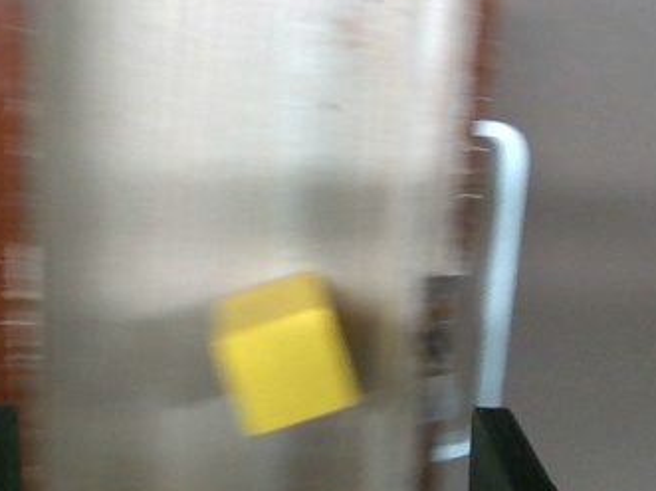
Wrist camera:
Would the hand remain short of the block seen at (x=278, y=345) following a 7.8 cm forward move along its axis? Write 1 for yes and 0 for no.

1

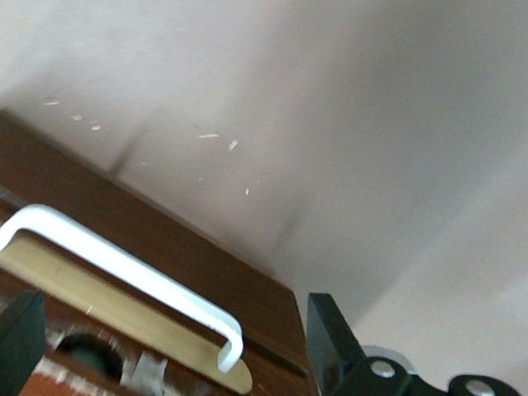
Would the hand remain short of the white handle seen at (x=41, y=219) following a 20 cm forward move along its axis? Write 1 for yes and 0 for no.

0

